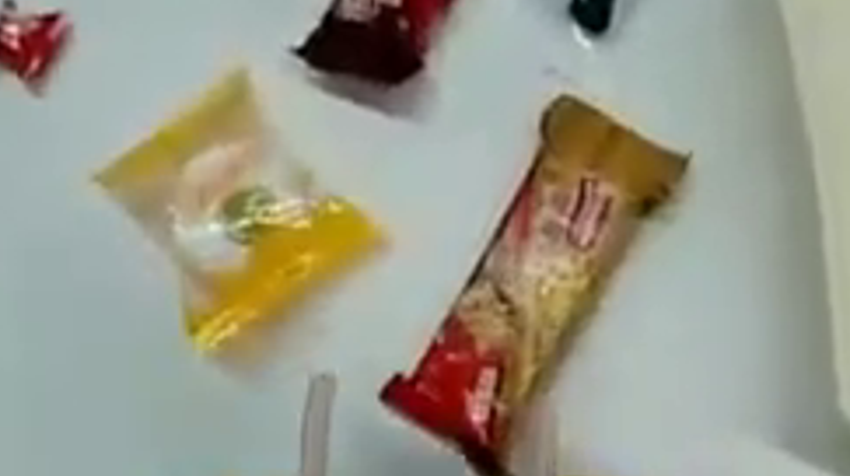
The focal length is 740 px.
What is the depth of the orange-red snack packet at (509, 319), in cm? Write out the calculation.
Real size ≈ 8.0 cm
Edges: (442, 436), (622, 127)
Size in pixels = √((622 - 442)² + (436 - 127)²) = 358 px
Depth = focal length · real size / size in pixels = 740 · 8.0 / 358 = 16.5 cm
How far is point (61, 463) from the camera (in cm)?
18.4
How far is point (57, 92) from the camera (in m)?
0.24
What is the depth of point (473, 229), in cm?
17.6
